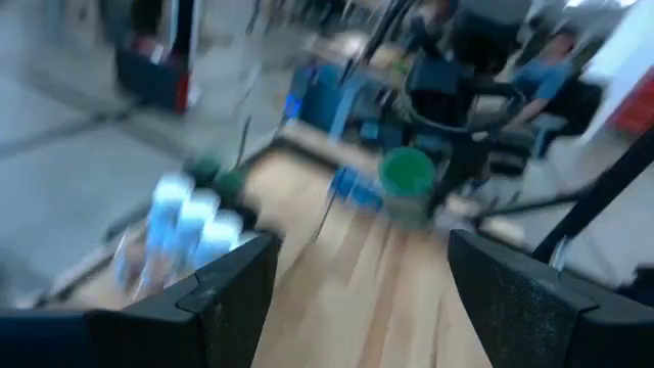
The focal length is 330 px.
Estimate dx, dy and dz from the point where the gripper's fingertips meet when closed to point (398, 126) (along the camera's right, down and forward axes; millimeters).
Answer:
(62, -82, 235)

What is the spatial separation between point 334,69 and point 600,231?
111.57 inches

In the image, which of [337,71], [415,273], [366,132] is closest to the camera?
[366,132]

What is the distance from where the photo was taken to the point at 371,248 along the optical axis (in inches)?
27.54

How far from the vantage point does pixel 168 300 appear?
2.47 inches

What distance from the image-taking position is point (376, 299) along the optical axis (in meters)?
0.594

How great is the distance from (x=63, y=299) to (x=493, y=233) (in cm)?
88.4

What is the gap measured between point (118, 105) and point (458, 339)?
2.705 meters

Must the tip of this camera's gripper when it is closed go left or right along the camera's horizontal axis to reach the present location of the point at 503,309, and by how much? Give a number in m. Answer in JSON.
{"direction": "right", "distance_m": 0.031}

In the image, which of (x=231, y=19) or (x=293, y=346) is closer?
(x=293, y=346)

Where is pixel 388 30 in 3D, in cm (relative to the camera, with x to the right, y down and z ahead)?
(48.0, -125.9, 265.1)

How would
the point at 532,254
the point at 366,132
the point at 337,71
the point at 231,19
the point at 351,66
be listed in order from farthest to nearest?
the point at 231,19, the point at 337,71, the point at 351,66, the point at 532,254, the point at 366,132

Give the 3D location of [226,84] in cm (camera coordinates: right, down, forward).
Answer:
(-104.9, -104.5, 337.1)

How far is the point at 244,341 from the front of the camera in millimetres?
78

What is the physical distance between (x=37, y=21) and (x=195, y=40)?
1696 millimetres

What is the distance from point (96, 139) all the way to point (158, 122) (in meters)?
0.461

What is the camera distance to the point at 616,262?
2.656 m

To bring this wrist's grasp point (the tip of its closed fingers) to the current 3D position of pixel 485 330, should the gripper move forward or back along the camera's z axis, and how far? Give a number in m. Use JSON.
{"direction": "back", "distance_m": 0.025}

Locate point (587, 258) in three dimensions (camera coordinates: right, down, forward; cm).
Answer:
(204.1, 56.4, 259.0)

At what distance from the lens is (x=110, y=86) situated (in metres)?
2.619

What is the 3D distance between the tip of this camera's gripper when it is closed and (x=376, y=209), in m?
0.699

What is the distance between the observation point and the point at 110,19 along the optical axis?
3.137 m

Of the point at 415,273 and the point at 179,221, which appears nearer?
the point at 179,221

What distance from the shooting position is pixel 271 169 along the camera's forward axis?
82.6 cm

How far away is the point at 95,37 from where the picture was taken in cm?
324.1

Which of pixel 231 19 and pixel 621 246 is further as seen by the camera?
pixel 231 19

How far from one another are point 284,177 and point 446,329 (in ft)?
1.572
